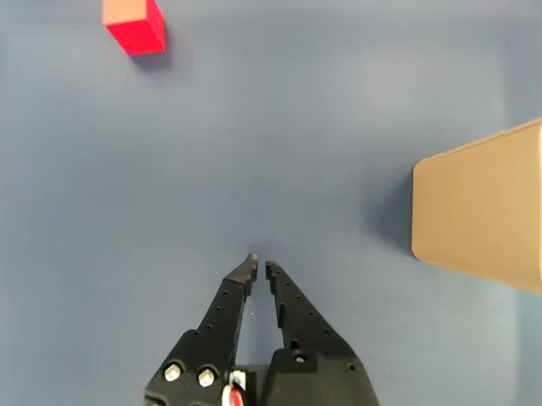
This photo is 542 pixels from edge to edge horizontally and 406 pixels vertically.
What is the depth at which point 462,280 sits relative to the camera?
17.1 cm

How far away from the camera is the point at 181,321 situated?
0.159m

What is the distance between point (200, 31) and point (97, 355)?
24.3cm

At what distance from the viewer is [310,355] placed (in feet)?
0.257

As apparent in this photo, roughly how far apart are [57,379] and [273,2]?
31.1 cm

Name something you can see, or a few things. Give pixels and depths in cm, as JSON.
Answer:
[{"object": "cube", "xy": [132, 17], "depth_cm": 14.0}]

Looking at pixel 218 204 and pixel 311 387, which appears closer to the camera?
pixel 311 387

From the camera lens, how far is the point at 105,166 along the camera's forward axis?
0.534ft

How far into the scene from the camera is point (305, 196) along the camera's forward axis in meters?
0.169

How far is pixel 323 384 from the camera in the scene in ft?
0.230

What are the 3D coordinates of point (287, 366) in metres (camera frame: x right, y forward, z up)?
(0.005, 0.074, -0.051)

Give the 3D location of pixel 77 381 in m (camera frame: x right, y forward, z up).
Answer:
(-0.138, 0.153, -0.127)

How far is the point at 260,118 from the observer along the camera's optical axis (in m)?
0.170

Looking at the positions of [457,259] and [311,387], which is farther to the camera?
[457,259]

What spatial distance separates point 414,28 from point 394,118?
65 millimetres

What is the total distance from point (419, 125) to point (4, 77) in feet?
0.999

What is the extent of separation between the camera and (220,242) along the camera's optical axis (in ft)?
0.537
